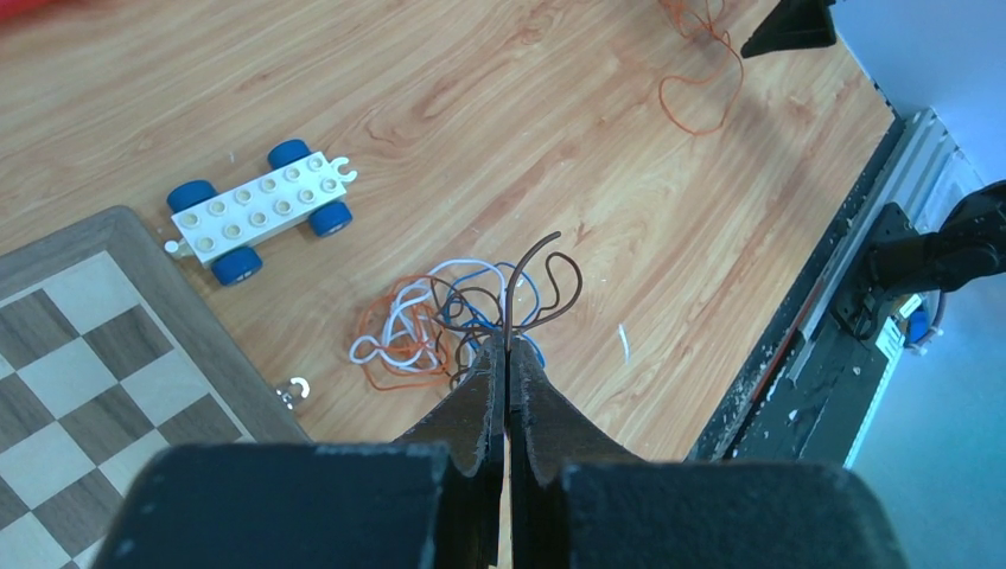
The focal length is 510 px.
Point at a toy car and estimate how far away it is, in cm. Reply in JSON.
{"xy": [228, 219], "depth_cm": 30.1}
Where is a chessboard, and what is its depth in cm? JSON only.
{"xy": [131, 379], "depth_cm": 27.1}
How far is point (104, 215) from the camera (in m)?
0.28
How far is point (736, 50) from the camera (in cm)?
56.8
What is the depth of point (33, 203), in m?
0.29
